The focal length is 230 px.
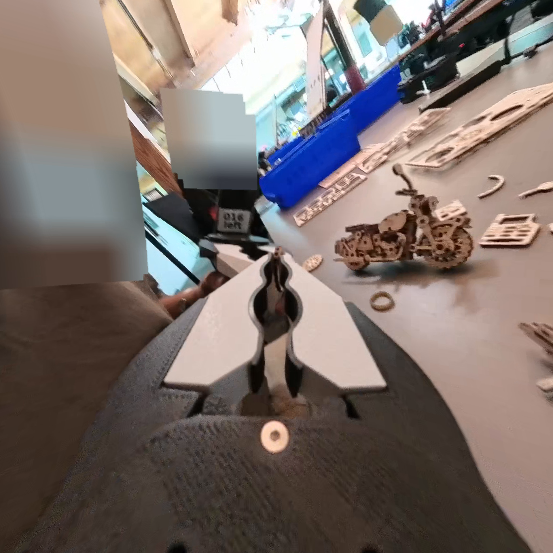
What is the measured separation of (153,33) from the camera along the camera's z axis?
3945mm

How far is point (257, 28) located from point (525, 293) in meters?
7.14

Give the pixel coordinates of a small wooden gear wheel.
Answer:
(278, 253)

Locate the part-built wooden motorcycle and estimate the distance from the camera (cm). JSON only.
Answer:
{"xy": [419, 242], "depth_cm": 19.9}

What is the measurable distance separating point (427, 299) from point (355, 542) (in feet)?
0.59

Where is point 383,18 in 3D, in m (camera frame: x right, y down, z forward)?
(0.946, -2.284, 2.050)

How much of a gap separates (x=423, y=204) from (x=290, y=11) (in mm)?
7252

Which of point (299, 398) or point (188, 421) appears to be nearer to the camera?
point (188, 421)

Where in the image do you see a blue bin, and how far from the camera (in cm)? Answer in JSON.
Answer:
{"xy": [314, 155], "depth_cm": 63.3}

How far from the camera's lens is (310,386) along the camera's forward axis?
7.1 centimetres

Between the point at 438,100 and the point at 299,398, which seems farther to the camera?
the point at 438,100

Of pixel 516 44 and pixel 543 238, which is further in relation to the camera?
pixel 516 44

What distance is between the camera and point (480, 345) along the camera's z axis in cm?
13.7

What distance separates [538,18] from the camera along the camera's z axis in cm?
138.8

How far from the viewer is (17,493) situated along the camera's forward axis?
0.12m

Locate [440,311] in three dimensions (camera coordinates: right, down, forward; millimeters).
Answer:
(119, 26, 168)

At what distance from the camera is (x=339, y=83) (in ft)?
14.87

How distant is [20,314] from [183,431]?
0.20 metres

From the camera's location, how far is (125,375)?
66mm

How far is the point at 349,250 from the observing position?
0.26 meters
